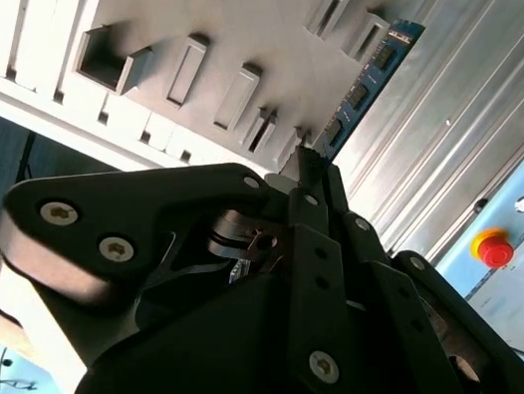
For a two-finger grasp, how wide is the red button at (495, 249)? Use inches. roughly 1.2 in
